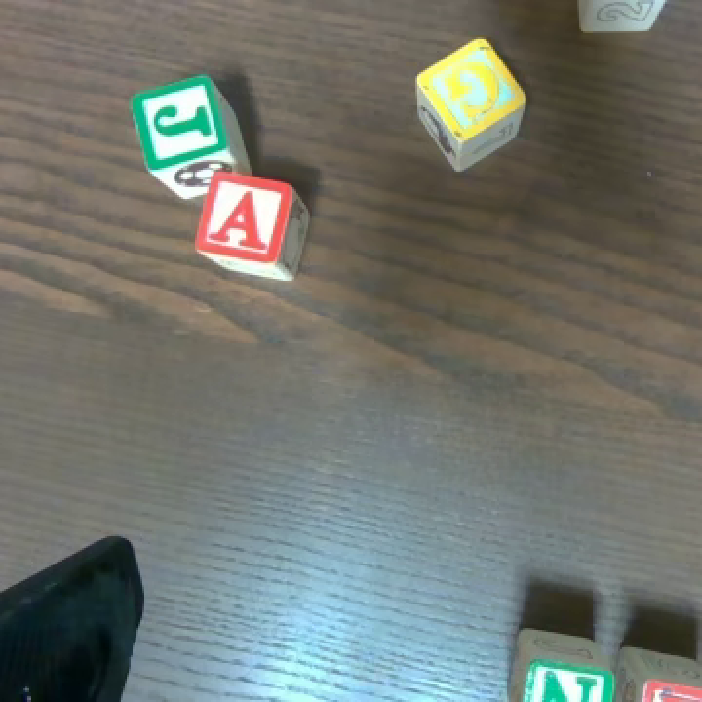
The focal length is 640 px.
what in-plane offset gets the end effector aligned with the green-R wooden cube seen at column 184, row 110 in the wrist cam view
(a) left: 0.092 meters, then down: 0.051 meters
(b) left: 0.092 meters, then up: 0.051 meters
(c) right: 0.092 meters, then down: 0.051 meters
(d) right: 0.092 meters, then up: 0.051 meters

b

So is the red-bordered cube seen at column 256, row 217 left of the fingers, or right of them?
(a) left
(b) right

a

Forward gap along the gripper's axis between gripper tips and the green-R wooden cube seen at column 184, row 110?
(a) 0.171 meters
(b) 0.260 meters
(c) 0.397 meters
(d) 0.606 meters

a

